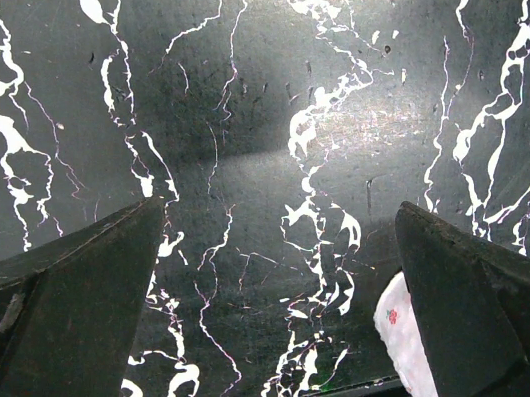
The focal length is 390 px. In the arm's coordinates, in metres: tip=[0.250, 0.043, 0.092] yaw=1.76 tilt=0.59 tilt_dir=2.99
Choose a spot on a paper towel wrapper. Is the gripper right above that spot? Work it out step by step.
Paper towel wrapper: pixel (394, 317)
Going straight down, the gripper lands at: (249, 150)
Error right in the image ≈ 0.090 m
Error up in the image ≈ -0.114 m
Image right, in the arm's axes = (cos(yaw), sin(yaw)) = (cos(1.76), sin(1.76)) = (-0.188, 0.982)
Image up, in the arm's axes = (-sin(yaw), cos(yaw)) = (-0.982, -0.188)
Move = error right × image right + error up × image up = 0.090 × (-0.188, 0.982) + (-0.114) × (-0.982, -0.188) = (0.095, 0.110) m
Target = tip + move = (0.250, 0.043) + (0.095, 0.110) = (0.345, 0.153) m
Distance to move = √(0.095² + 0.110²) = 0.145 m
Lined up (within 0.02 m)? 0.145 ≥ 0.02, so no
